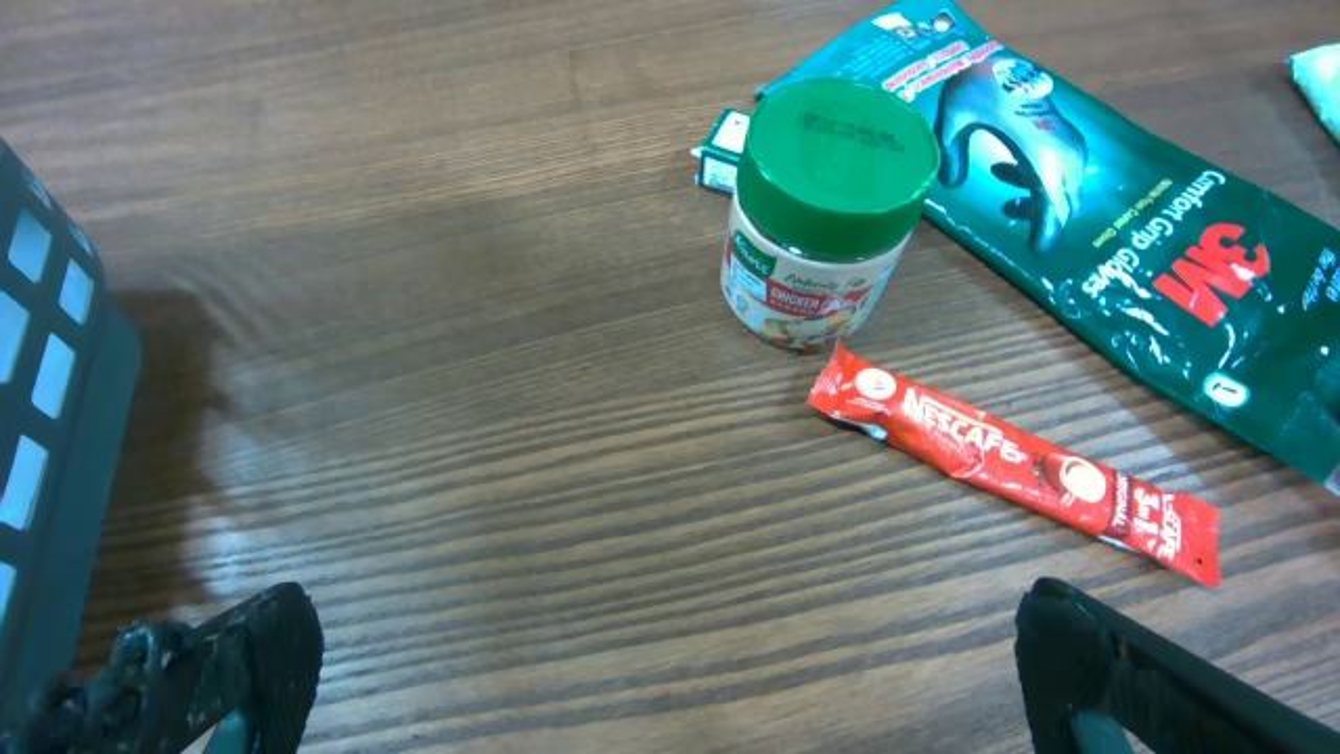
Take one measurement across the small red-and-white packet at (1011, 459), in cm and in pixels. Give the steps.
Actual size ≈ 15.2 cm
Edge pixels: (820, 377), (1216, 548)
Size in the image = √((1216 − 820)² + (548 − 377)²) = 431 px
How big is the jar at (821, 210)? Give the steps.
Actual size ≈ 10.1 cm
Edge pixels: (777, 345), (864, 84)
Size in the image = √((864 − 777)² + (345 − 84)²) = 275 px
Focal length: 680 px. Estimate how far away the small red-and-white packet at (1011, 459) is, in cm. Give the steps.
Distance = focal length × actual size / size in the image = 680 × 15.2 / 431 = 24.0 cm
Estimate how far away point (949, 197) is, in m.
0.311
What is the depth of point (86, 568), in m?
0.227
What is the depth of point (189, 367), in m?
0.272
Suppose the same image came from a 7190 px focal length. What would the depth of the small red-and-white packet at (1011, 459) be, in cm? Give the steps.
Distance = focal length × actual size / size in the image = 7190 × 15.2 / 431 = 253.6 cm
